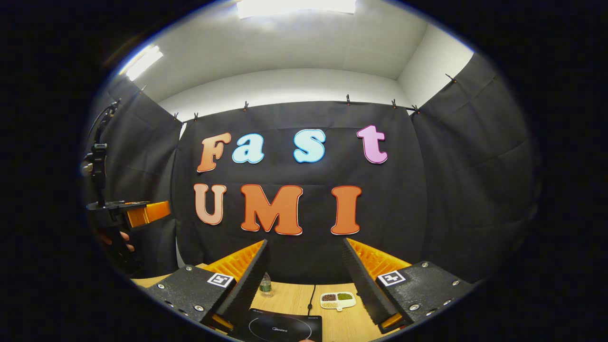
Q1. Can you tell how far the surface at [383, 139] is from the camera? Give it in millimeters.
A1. 826 mm.

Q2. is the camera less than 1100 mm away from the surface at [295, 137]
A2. Yes.

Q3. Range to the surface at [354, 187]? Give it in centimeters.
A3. 76.4 cm.

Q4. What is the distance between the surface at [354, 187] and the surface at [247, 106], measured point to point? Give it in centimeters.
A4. 104.2 cm.

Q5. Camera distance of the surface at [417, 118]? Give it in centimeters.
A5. 86.5 cm.

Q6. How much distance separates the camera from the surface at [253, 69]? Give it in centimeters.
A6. 170.4 cm.

